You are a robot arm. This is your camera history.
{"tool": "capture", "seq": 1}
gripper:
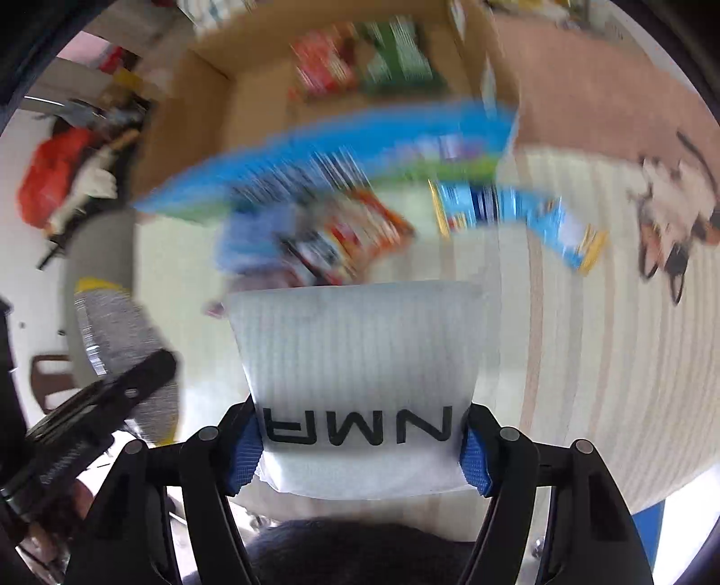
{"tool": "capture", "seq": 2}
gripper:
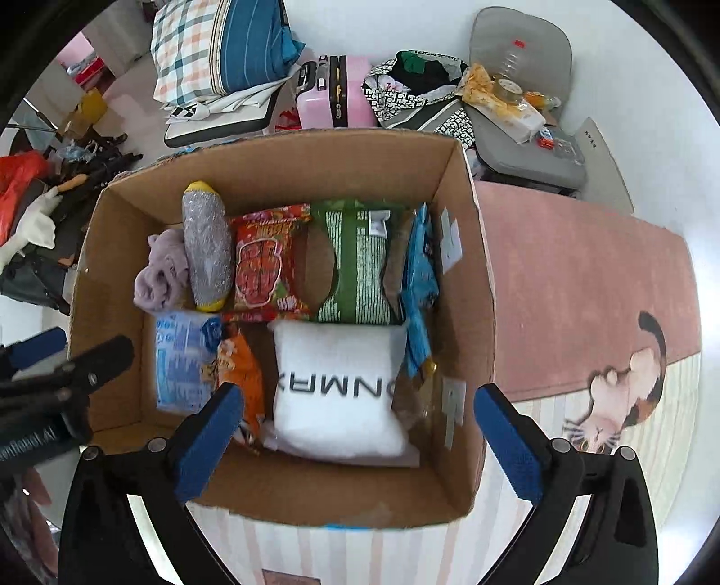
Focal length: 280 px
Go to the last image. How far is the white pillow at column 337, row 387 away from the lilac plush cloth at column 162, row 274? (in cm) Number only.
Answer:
18
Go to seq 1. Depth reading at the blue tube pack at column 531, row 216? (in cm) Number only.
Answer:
23
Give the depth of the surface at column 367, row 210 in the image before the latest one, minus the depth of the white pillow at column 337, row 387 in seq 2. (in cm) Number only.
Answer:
10
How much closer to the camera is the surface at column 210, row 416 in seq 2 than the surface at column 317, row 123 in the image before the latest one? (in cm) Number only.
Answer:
21
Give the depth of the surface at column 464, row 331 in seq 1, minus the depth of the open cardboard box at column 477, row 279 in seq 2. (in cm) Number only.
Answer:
-6
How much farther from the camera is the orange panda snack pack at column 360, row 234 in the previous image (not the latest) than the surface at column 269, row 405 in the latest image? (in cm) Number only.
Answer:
7
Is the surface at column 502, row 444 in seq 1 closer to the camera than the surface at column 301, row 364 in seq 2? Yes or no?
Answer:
Yes.
